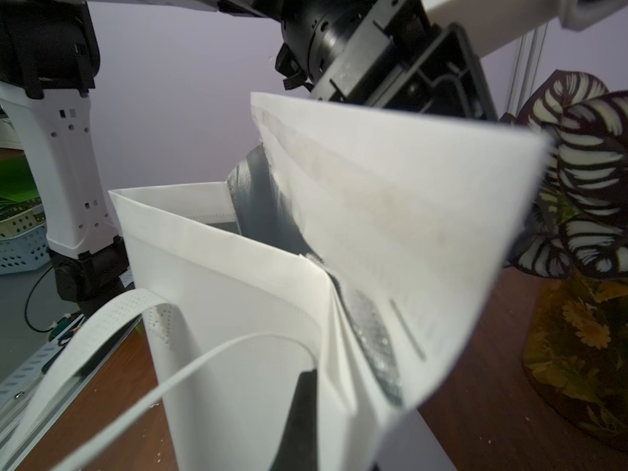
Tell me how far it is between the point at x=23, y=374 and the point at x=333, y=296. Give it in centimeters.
Straight line: 53.8 centimeters.

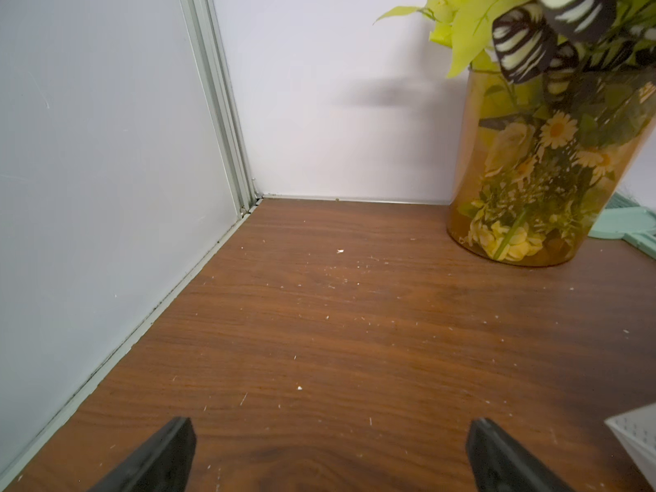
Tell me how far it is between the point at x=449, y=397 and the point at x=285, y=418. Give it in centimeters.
Straight line: 11.8 centimeters.

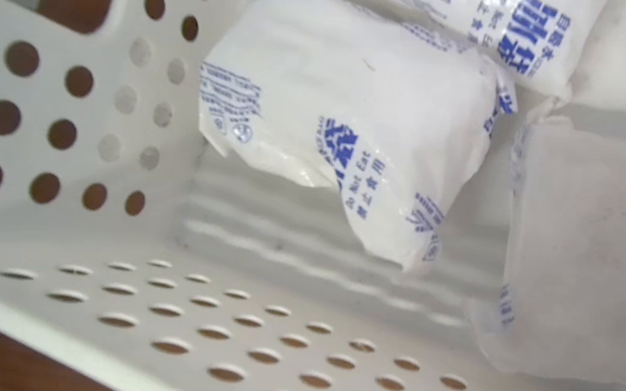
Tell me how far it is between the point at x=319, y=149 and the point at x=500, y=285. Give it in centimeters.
Straight line: 7.2 centimeters.

